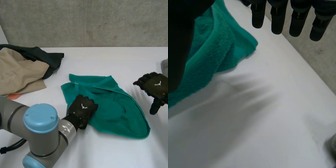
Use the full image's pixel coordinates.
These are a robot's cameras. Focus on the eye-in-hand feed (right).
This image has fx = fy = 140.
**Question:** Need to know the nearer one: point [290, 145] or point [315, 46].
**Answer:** Point [290, 145].

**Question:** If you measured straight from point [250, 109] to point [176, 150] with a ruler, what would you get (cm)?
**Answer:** Approx. 12.5 centimetres.

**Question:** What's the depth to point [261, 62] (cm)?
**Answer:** Approx. 36.5 centimetres.

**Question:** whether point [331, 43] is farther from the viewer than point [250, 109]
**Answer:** Yes.

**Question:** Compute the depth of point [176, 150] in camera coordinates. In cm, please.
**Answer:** Approx. 14.2 centimetres.

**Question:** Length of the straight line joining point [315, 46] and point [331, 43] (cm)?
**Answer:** Approx. 6.3 centimetres.

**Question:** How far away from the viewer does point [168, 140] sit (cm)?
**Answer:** Approx. 14.3 centimetres.

